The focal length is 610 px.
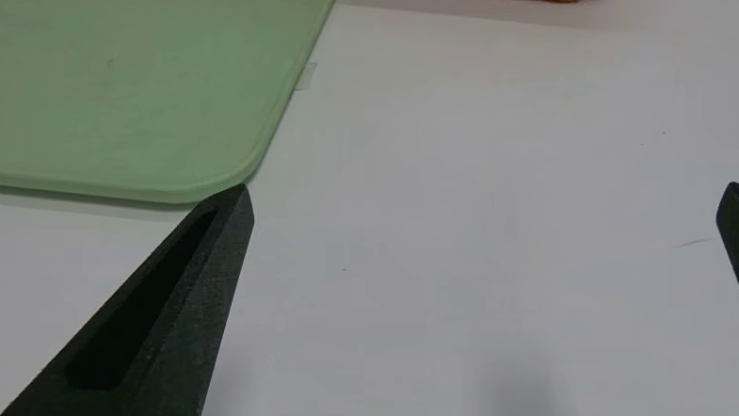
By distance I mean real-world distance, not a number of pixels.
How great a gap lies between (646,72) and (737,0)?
0.548 ft

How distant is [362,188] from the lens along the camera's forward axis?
279 mm

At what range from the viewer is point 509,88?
34.7 cm

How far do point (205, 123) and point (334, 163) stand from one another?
0.227 ft

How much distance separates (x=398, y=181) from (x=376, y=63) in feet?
0.357

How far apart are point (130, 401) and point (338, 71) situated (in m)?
0.300

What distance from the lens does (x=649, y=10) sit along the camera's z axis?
0.435m

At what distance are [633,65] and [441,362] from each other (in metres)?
0.259

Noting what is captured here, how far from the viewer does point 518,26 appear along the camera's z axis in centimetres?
40.8

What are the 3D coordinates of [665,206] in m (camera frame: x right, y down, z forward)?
(0.138, -0.001, 0.272)

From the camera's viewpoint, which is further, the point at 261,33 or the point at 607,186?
the point at 261,33

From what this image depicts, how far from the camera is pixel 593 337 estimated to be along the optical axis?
0.217 metres

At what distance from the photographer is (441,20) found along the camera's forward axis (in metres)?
0.411

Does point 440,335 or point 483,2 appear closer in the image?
point 440,335

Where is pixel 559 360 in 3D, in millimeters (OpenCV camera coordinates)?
(68, 55, 211)

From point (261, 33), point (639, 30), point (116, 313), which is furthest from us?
point (639, 30)

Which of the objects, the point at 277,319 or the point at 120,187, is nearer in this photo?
the point at 277,319

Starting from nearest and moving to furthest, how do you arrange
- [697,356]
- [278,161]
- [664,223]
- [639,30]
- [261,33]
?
[697,356]
[664,223]
[278,161]
[261,33]
[639,30]

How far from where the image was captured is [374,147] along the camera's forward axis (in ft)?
0.991

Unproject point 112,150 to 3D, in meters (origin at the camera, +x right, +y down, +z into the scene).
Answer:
(-0.117, -0.026, 0.294)

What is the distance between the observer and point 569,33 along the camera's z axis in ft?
1.323

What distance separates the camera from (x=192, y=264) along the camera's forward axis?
97 millimetres

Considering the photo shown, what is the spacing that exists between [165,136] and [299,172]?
0.069 meters
